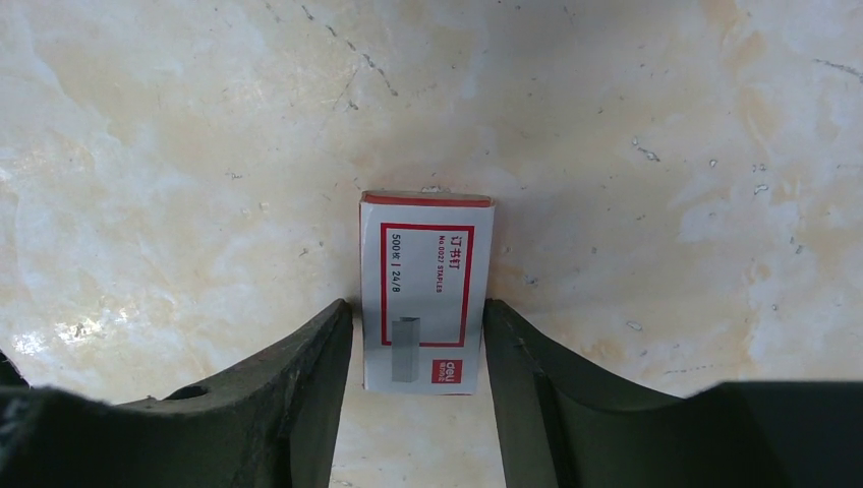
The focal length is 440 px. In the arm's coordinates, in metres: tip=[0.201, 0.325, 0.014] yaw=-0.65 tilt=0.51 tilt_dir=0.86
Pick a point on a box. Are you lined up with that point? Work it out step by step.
Box: at (423, 229)
Spot straight below the gripper: (420, 307)
Offset right in the picture ≈ 0.001 m
Offset up in the picture ≈ 0.032 m
Picture right, in the arm's axes = (cos(yaw), sin(yaw)) = (cos(-0.65), sin(-0.65)) = (0.796, -0.605)
Picture up, in the arm's axes = (-sin(yaw), cos(yaw)) = (0.605, 0.796)
Move = offset right · picture right + offset up · picture up = 0.001 · (0.796, -0.605) + 0.032 · (0.605, 0.796) = (0.020, 0.025) m
Target = tip + move = (0.201, 0.325) + (0.020, 0.025) = (0.221, 0.350) m
Distance to move = √(0.020² + 0.025²) = 0.032 m
Lined up (within 0.02 m)? 0.032 ≥ 0.02, so no
